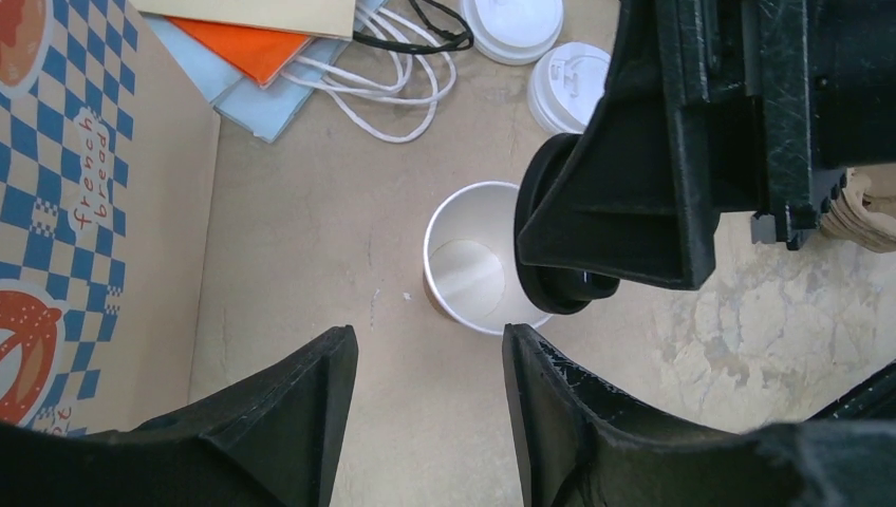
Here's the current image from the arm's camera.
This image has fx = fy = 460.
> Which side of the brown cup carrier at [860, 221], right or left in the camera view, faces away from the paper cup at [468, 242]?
Right.
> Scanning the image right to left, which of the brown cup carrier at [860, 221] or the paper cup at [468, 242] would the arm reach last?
The paper cup.
